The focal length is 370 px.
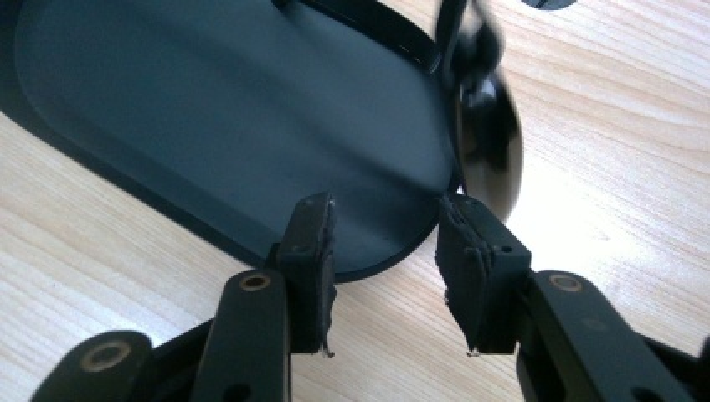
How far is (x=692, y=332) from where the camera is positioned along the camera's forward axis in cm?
19.7

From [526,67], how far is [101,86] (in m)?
0.262

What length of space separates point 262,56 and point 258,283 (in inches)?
7.39

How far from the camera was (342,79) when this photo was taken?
21.9 cm

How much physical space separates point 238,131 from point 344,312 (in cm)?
12.4

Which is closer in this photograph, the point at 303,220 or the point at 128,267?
the point at 303,220

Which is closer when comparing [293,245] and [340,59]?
[293,245]

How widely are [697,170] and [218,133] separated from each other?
0.278 metres

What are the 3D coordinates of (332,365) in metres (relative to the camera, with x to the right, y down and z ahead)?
(-0.012, 0.093, 0.205)

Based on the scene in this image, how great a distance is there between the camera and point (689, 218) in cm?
20.3

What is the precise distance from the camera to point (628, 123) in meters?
0.209

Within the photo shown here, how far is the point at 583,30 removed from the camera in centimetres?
21.5

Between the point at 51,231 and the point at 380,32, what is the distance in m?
0.234

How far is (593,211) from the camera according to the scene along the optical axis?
0.675 feet

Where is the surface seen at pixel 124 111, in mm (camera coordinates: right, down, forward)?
(-143, -55, 225)

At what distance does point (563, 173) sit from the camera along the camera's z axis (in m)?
0.209

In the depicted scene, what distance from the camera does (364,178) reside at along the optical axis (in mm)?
213

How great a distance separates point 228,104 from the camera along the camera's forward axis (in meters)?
0.221

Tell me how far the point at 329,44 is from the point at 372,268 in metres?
0.137

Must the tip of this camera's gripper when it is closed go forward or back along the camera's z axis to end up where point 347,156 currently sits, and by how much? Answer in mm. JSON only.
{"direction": "forward", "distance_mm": 102}

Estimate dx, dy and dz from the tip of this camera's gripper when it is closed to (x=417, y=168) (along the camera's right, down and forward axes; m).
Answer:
(0.028, -0.025, 0.100)

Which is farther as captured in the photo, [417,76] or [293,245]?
[417,76]

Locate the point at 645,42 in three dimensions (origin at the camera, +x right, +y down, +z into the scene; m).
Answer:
(0.172, -0.093, 0.213)

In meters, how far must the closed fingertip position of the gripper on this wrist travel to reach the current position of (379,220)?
0.098

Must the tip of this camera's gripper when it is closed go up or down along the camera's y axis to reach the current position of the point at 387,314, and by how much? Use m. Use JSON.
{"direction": "down", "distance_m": 0.058}
